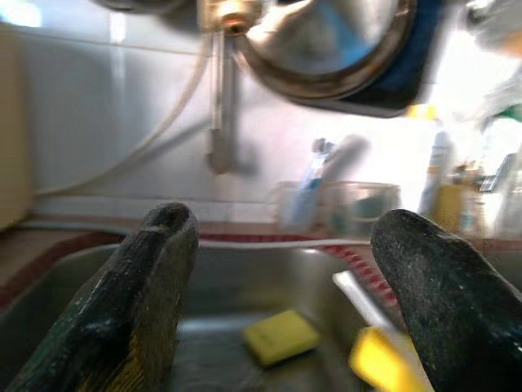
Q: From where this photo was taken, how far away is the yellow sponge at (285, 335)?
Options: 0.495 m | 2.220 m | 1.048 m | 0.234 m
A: 0.495 m
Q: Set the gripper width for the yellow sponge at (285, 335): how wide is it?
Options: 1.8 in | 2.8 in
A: 2.8 in
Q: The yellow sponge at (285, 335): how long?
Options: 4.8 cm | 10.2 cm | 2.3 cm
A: 10.2 cm
